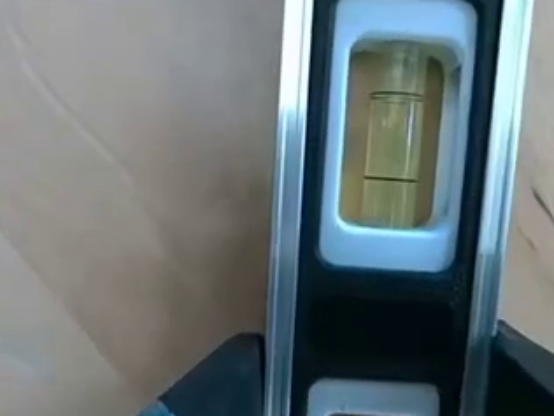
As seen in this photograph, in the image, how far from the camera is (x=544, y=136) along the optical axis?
0.100 meters

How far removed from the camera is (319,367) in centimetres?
8.5

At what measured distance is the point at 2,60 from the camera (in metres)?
0.102

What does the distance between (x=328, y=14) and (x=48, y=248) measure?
6.3 cm

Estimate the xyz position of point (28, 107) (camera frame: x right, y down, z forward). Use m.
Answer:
(-0.042, -0.017, 0.102)

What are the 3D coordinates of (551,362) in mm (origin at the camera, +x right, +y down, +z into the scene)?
(42, 23, 81)

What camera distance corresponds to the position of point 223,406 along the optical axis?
2.83 inches

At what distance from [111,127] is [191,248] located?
25 millimetres

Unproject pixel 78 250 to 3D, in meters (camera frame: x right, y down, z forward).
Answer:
(-0.035, 0.008, 0.103)

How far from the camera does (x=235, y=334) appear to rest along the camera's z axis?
0.100 meters

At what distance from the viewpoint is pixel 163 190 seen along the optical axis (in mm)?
102

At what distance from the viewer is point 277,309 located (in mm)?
85

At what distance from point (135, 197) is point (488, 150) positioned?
6.0 centimetres

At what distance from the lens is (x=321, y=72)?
0.083 m

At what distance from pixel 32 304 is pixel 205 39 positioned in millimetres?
56

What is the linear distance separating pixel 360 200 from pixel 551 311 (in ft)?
0.152

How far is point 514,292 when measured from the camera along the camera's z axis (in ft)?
0.332

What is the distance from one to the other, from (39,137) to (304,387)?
2.45 inches
